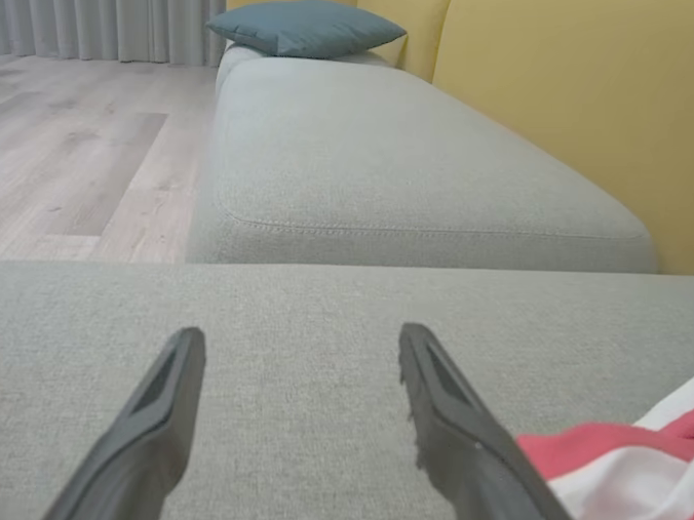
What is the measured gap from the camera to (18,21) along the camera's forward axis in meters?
3.06

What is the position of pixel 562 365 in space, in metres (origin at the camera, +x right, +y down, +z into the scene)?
(0.119, 0.059, 0.285)

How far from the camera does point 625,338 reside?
319 millimetres

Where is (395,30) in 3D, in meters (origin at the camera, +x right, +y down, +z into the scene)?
(0.151, -0.733, 1.674)

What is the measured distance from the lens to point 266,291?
13.01 inches

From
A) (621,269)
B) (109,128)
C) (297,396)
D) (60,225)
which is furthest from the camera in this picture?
(109,128)

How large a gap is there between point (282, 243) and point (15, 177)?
125.5cm

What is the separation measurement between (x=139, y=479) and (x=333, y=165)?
0.57 m

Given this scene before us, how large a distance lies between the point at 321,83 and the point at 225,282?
2.776ft

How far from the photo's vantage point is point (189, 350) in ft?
0.30

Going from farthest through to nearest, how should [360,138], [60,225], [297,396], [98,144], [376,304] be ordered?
[98,144] → [60,225] → [360,138] → [376,304] → [297,396]

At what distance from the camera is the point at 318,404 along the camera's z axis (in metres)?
0.23

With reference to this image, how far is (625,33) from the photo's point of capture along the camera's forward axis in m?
0.79

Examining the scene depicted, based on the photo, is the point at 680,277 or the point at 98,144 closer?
the point at 680,277

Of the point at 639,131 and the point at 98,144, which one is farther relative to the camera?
the point at 98,144

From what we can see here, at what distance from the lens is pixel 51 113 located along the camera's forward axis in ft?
6.56

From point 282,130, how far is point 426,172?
22.7 centimetres

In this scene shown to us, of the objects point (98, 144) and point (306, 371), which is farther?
point (98, 144)

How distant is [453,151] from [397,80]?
2.106 ft

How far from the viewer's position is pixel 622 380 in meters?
0.28

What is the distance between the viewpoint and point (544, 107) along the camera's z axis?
0.96 metres

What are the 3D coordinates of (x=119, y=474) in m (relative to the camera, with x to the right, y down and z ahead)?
(-0.031, 0.030, 0.065)

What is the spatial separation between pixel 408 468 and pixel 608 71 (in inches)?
31.51
